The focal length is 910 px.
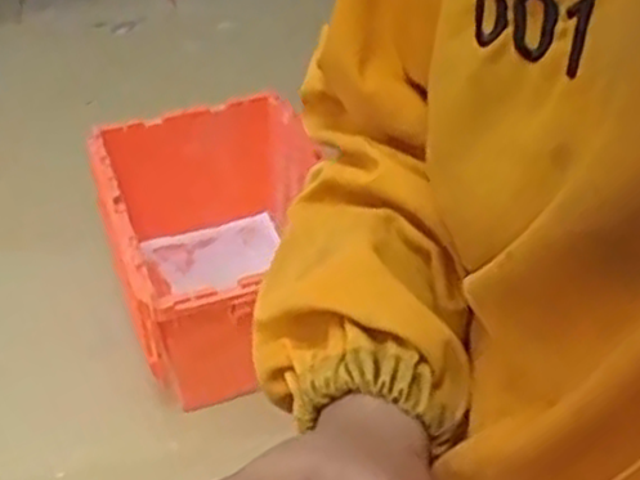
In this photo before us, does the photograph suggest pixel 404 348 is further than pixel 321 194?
No

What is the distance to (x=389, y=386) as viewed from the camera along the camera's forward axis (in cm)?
33.5

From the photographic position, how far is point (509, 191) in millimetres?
282

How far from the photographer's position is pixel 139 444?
1.751 m

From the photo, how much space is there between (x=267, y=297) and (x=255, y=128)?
1.787 m

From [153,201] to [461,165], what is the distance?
1853mm

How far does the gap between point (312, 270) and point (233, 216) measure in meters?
1.875

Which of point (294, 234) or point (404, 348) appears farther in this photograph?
point (294, 234)

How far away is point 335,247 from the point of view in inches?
14.79

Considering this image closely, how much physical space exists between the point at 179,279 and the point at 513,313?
6.100 ft

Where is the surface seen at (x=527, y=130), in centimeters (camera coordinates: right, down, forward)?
(5.9, -3.2, 27.1)

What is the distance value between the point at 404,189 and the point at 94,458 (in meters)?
1.492

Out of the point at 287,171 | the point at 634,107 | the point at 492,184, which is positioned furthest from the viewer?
the point at 287,171

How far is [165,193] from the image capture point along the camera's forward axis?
2.108 metres

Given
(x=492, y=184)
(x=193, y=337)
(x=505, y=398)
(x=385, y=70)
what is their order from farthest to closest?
1. (x=193, y=337)
2. (x=385, y=70)
3. (x=505, y=398)
4. (x=492, y=184)

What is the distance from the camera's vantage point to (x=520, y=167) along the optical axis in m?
0.275

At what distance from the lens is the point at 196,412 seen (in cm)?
175.8

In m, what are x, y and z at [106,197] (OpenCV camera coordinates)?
(-0.424, -0.084, 1.765)

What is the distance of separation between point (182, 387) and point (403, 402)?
141.8 cm

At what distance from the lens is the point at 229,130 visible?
83.05 inches

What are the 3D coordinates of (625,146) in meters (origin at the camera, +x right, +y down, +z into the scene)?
(0.069, -0.022, 0.219)

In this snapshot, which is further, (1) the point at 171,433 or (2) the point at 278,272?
(1) the point at 171,433

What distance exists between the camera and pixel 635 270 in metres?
0.224
